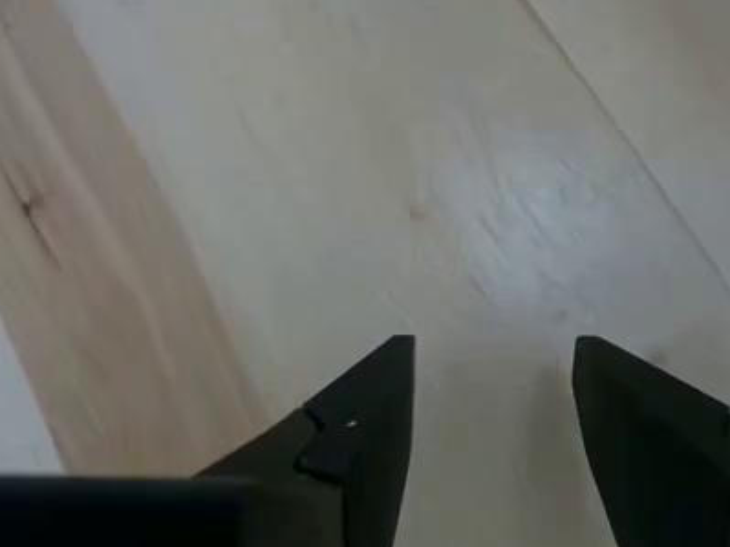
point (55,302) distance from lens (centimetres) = 13.0
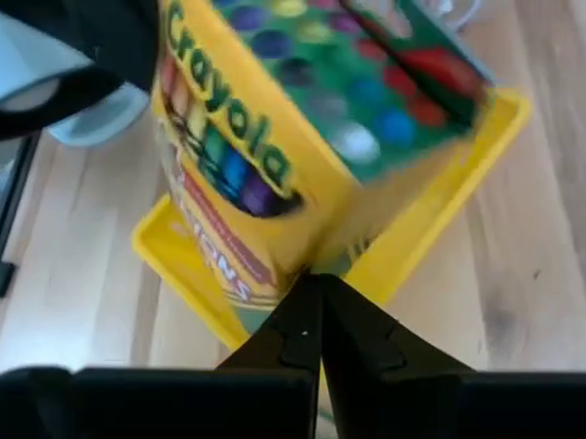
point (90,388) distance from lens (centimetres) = 3.4
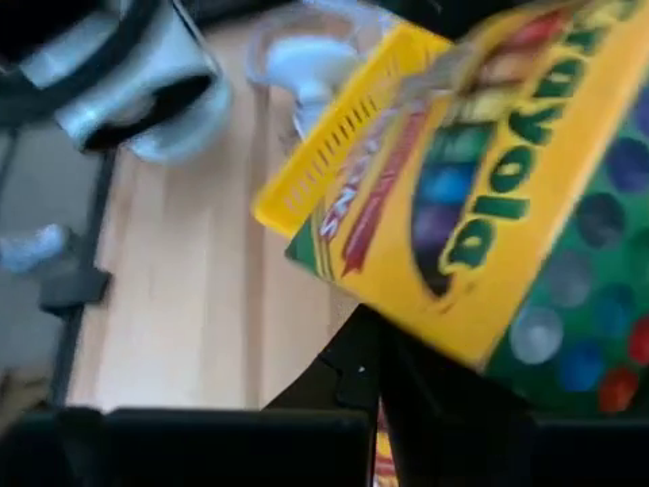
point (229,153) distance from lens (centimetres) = 35.4
